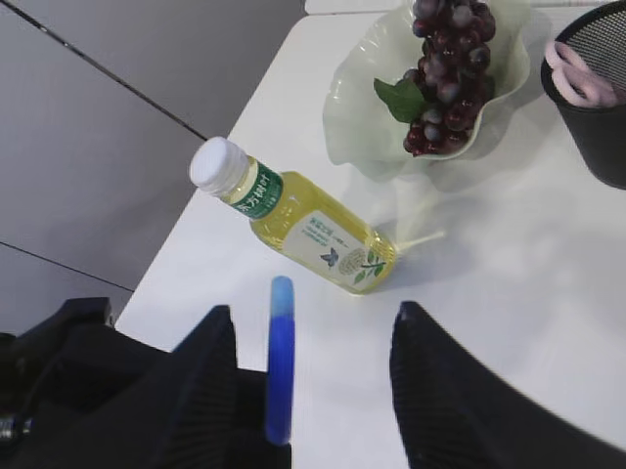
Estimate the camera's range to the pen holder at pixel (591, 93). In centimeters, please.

30.6 centimeters

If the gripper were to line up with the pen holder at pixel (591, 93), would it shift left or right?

Right

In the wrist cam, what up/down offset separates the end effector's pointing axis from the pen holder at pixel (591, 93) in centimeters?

Up by 1.7 centimeters

